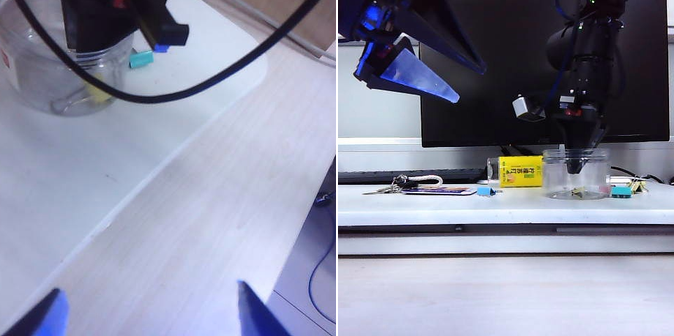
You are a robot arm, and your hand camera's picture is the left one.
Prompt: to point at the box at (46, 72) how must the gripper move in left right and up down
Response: left 3.7 in, then up 0.7 in

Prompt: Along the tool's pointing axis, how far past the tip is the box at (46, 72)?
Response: approximately 7.1 in

